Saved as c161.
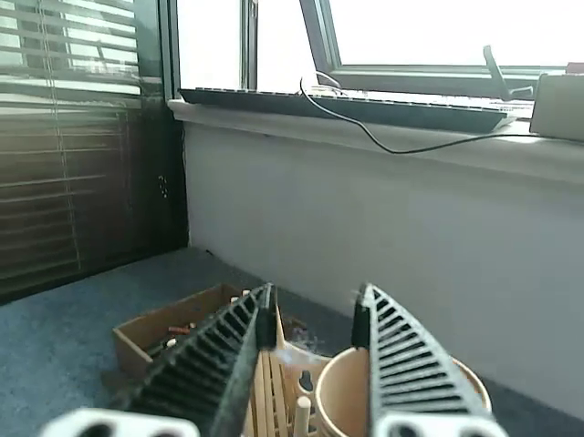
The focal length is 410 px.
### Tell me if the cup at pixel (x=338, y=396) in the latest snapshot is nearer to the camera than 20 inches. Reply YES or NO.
YES

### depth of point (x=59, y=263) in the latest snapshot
25.0 inches

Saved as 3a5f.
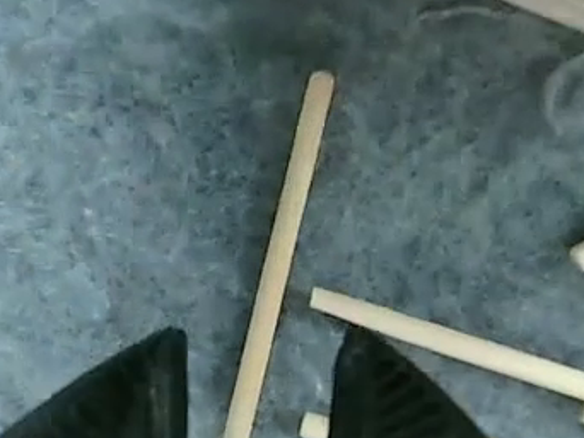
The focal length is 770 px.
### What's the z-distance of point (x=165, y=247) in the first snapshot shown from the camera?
30.1 inches

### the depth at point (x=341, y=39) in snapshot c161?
34.3 inches

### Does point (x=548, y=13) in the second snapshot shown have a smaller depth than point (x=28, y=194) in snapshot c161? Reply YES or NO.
YES

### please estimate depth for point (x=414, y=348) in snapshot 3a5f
6.6 inches

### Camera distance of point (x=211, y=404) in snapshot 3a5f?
6.8 inches

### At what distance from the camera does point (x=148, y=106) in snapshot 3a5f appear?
6.9 inches

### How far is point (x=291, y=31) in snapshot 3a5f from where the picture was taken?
6.9 inches

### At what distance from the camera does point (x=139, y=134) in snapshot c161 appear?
27.0 inches

